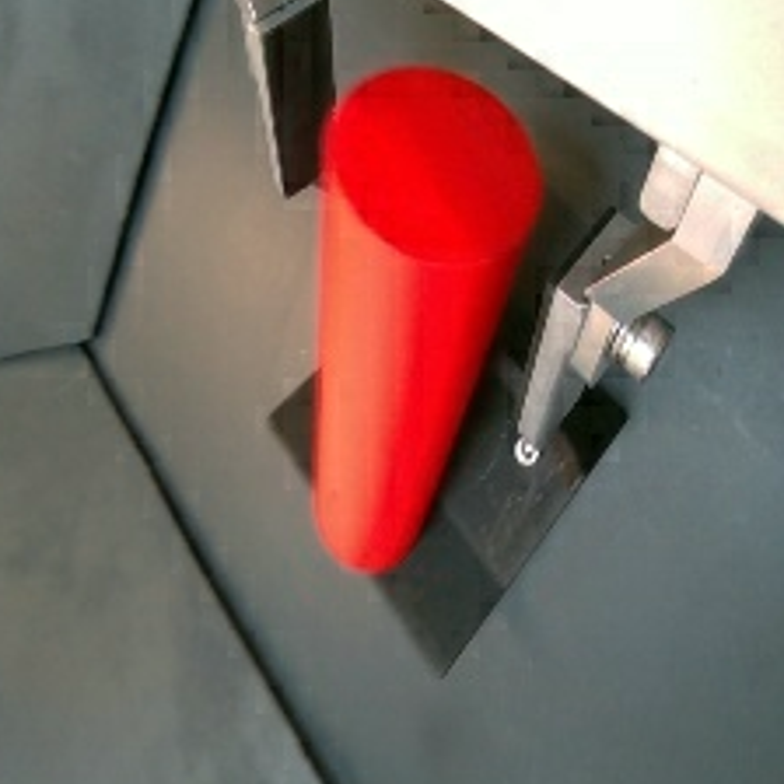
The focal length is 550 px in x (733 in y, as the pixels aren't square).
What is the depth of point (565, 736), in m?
0.238
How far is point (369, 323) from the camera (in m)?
0.130
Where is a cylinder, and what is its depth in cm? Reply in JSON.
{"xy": [435, 194], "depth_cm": 11.9}
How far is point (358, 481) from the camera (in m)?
0.182
